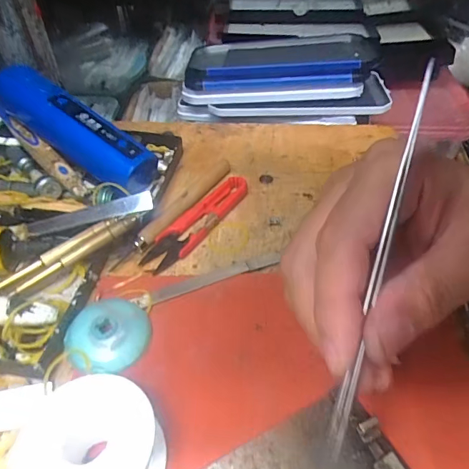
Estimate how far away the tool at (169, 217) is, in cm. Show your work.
Edges: (107, 272), (228, 161)
Real span across the line of sight ~ 11.7 cm
Span in the image = sqrt((228 - 107)**2 + (272 - 161)**2) = 164 px
Focal length ~ 410 px
Distance from the camera = focal length * real span / span in the image = 410 * 11.7 / 164 = 29.2 cm
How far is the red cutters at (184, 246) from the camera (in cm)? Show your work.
Edges: (139, 266), (244, 178)
Real span across the line of sight ~ 9.5 cm
Span in the image = sqrt((244 - 139)**2 + (266 - 178)**2) = 137 px
Distance from the camera = focal length * real span / span in the image = 410 * 9.5 / 137 = 28.4 cm
